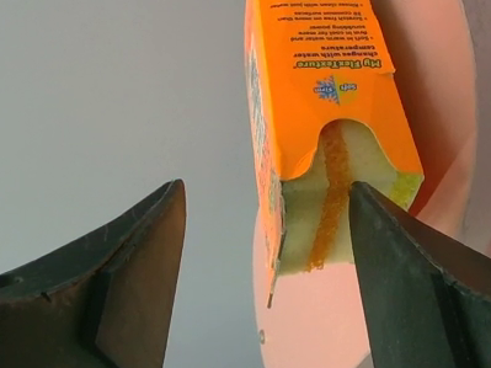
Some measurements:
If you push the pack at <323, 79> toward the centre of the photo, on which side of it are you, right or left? right
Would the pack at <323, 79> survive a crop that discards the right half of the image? no
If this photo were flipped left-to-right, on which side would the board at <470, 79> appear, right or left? left
